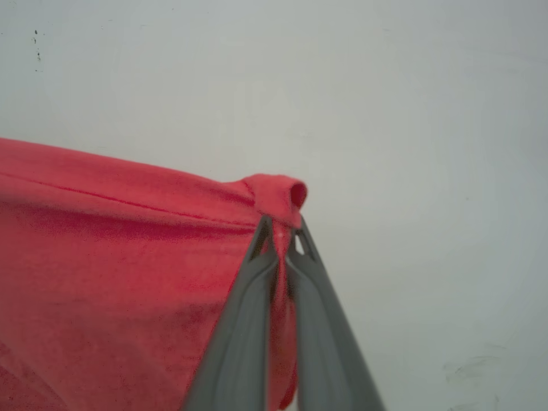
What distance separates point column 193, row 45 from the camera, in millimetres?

370

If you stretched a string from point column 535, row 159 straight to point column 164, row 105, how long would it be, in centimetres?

49.8

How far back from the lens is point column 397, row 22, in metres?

0.347

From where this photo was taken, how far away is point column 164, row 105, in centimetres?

38.1

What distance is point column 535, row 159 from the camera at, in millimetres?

347

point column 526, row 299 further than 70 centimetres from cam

no

